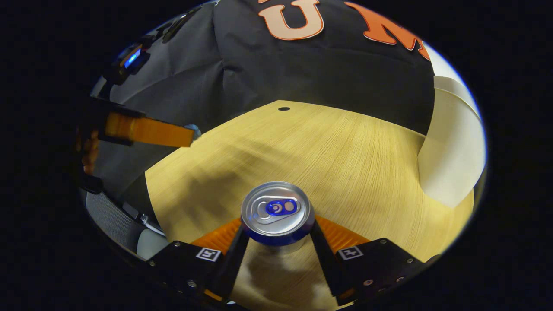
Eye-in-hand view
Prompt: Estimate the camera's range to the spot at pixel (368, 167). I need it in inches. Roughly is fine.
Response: Maybe 10 inches.

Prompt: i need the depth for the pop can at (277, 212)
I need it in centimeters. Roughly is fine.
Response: 11 centimeters or so.

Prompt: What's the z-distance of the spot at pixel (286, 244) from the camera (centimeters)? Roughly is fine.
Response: Depth: 10 centimeters.

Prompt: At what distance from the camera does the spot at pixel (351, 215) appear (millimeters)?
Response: 187 millimeters from the camera.

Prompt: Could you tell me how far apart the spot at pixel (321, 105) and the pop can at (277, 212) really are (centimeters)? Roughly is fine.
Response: About 63 centimeters apart.

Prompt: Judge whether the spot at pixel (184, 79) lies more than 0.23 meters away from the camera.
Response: Yes

